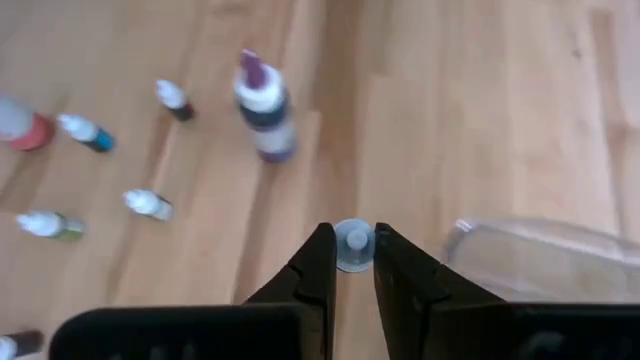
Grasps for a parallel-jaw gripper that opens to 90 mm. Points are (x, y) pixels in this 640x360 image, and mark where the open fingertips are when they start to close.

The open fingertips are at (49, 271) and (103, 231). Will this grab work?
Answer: No

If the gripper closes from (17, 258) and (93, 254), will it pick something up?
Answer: No

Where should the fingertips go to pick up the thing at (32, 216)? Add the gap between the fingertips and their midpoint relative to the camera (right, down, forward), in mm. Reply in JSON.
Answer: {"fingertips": [[34, 247], [87, 209]], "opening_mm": 44, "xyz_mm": [-201, 36, 245]}

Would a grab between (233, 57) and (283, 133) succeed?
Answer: Yes

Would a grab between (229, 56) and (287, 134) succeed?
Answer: Yes

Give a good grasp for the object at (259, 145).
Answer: [[247, 138], [274, 47]]

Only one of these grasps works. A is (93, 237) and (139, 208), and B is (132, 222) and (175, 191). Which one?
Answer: B

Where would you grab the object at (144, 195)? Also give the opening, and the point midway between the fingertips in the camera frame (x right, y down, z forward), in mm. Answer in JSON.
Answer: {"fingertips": [[119, 221], [188, 192]], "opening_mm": 56, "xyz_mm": [-133, 20, 252]}

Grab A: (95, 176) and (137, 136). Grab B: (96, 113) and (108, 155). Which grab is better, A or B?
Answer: B

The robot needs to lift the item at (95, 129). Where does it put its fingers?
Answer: [[73, 156], [115, 118]]

